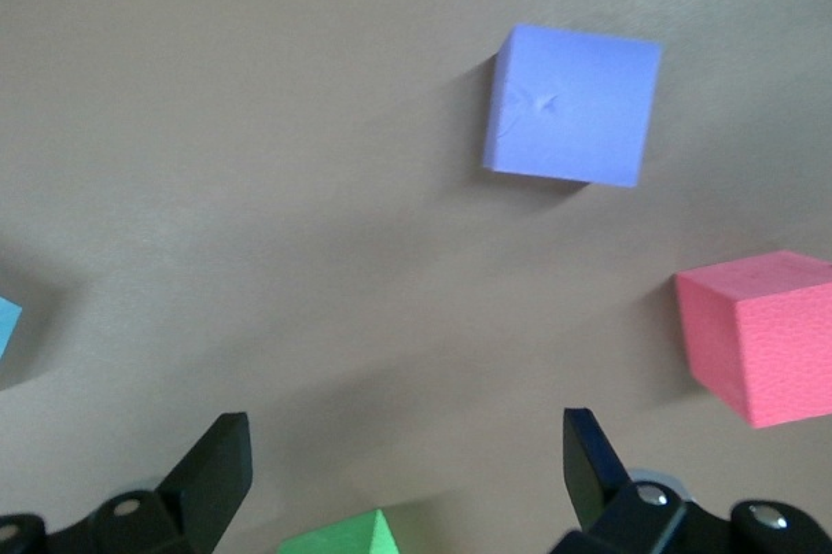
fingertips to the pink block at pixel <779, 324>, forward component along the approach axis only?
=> 67 mm
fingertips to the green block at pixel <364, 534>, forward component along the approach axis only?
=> 109 mm
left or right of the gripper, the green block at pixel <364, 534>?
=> Left
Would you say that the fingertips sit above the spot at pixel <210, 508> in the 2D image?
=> Yes
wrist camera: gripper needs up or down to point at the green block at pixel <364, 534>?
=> Down
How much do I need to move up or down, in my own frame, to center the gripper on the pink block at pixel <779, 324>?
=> 9 mm up
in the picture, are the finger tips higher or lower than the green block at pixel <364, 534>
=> Higher
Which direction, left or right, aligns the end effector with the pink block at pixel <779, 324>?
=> Right
